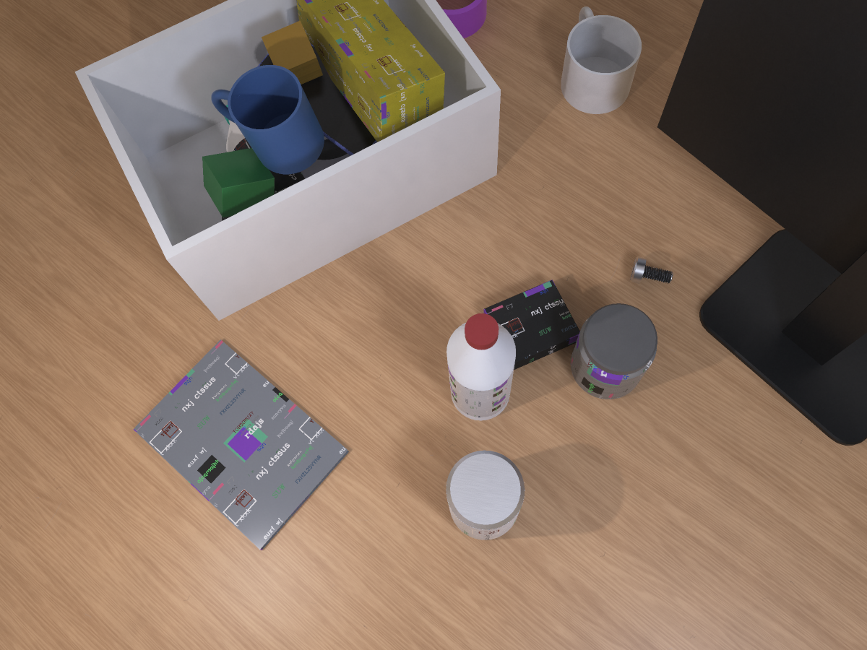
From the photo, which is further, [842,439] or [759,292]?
[759,292]

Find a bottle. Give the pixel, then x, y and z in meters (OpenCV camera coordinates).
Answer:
(480, 367), at (0.043, 0.039, 0.735)

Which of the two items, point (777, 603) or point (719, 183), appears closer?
point (777, 603)

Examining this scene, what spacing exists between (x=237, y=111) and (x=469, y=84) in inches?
9.90

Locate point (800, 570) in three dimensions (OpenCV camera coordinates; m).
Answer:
(0.373, 0.250, 0.815)

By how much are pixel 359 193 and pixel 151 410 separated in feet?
1.107

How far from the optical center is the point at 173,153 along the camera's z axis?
1022mm

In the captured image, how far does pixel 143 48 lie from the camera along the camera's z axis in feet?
2.869

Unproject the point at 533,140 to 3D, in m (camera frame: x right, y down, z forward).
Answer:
(0.126, -0.232, 1.006)

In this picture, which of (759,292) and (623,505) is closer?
(623,505)

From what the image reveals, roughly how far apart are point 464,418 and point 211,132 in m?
0.496

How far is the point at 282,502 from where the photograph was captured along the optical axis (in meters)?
0.856

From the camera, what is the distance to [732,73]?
71.4 cm

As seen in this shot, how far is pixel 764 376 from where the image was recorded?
0.877 meters

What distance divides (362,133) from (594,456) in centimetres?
44.4

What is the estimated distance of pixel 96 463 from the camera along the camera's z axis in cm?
89.0

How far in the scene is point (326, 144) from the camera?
0.988 meters

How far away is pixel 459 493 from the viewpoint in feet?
2.462
